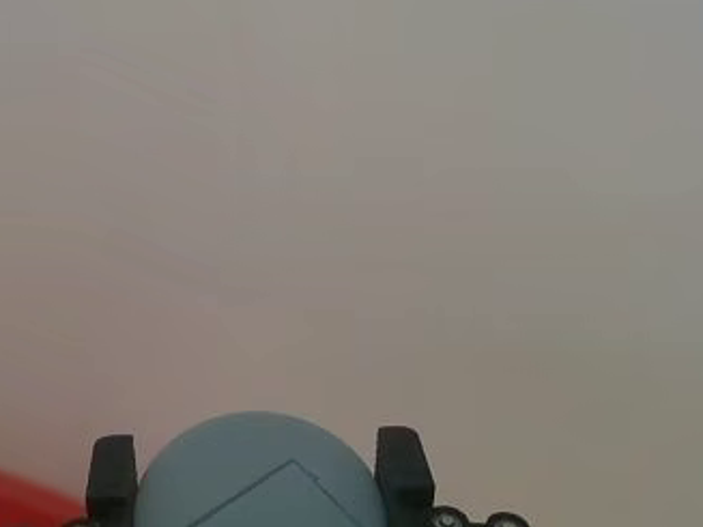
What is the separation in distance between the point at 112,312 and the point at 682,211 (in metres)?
0.262

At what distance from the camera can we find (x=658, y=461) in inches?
14.54

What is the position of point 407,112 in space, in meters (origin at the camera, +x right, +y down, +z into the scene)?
(0.022, -0.061, 0.351)

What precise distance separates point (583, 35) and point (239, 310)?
0.623ft

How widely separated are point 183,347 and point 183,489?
10.78 inches

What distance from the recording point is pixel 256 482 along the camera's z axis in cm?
15.1

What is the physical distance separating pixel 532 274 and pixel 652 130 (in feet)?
0.234

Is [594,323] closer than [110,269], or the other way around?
[594,323]

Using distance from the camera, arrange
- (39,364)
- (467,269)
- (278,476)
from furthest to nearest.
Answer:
(39,364) > (467,269) > (278,476)

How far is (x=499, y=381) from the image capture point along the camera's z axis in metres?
0.378

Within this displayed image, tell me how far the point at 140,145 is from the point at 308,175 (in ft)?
0.274

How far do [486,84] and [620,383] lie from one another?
13.3cm

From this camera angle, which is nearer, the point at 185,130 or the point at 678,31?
the point at 678,31

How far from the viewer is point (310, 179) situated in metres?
0.372

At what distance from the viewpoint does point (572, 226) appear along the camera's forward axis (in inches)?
13.68

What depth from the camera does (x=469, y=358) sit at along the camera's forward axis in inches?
14.89

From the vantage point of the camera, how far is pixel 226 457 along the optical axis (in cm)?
15.4

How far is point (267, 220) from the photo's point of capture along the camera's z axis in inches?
15.10

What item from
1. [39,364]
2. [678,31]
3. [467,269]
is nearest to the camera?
[678,31]

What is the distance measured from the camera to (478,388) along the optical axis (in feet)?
1.253

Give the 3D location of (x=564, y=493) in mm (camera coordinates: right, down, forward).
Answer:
(92, 101, 387)

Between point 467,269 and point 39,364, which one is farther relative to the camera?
point 39,364

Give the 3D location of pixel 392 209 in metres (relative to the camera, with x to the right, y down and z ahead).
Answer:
(0.016, -0.023, 0.366)
